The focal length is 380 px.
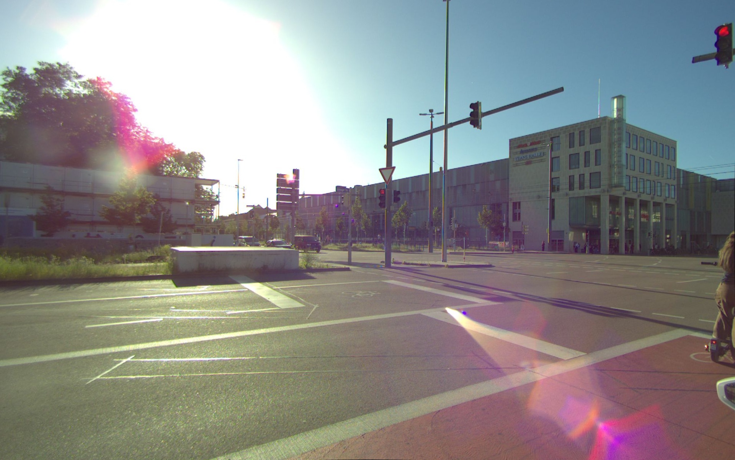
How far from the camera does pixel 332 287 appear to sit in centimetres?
933

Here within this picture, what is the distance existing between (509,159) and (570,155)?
38.6ft

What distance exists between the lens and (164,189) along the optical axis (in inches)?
1741

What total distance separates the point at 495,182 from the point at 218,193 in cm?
5365

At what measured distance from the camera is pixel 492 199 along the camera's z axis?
7702 cm

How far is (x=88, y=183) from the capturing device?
1587 inches

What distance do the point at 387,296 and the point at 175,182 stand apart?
44041 millimetres

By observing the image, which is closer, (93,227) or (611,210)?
(93,227)

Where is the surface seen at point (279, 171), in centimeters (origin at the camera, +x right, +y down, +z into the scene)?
(-789, -513, 3274)

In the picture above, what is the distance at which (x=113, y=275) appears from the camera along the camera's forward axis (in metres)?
10.5

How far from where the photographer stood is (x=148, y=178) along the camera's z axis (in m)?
43.4

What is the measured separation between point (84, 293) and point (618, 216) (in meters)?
72.5

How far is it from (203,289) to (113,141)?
49.3 metres

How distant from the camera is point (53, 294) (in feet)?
26.1

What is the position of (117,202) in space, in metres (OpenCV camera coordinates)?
(-16.96, -1.91, 25.27)

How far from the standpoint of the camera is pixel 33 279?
9.58m

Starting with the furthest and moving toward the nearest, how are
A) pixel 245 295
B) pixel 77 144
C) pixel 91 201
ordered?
pixel 77 144, pixel 91 201, pixel 245 295

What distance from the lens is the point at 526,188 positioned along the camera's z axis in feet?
232

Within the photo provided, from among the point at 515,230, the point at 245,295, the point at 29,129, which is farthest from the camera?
the point at 515,230

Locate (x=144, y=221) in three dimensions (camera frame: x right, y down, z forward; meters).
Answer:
(-25.80, -1.22, 43.12)

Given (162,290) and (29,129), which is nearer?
(162,290)

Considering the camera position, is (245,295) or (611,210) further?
(611,210)

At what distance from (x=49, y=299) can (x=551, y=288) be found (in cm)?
1156
